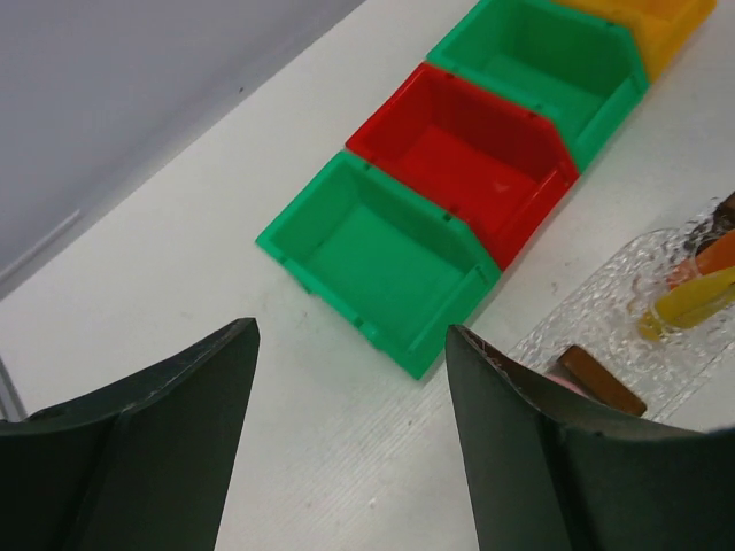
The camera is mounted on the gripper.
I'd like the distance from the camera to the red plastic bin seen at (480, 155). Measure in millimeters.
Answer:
472 mm
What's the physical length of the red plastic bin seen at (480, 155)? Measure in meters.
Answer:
0.180 m
